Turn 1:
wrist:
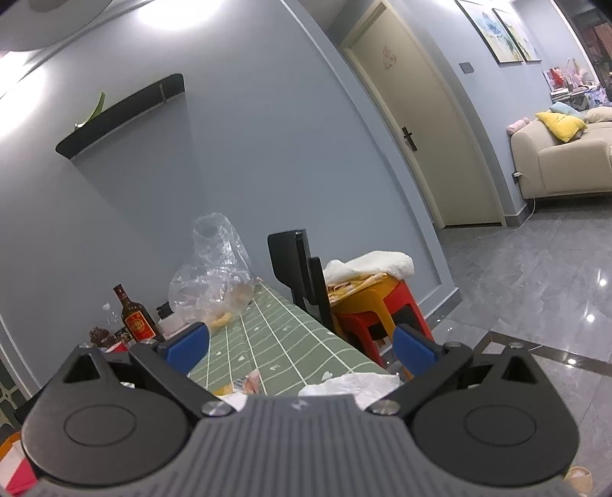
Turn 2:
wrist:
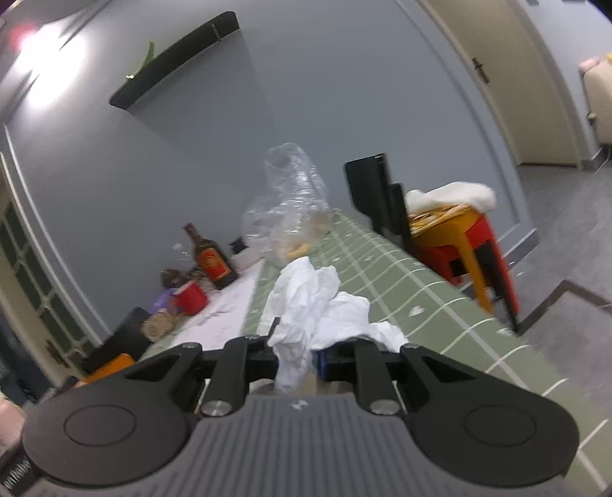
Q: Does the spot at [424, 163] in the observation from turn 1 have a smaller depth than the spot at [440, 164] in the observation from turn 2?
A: no
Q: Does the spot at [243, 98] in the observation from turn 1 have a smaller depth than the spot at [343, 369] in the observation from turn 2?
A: no
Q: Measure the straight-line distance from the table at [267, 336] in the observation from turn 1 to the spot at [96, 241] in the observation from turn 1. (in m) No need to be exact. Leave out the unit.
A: 0.87
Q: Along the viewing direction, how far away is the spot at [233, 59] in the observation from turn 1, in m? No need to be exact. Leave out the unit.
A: 1.03
